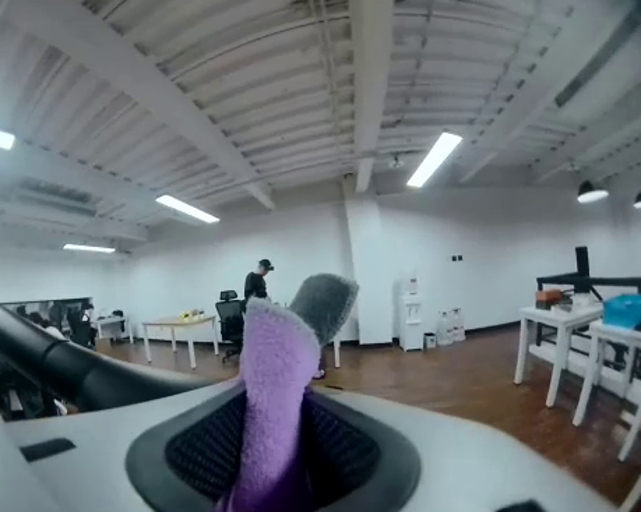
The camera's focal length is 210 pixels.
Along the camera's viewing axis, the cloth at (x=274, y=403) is 0.08 metres out.
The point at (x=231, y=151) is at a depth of 2.25 metres.
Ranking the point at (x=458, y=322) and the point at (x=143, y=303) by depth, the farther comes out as the point at (x=143, y=303).
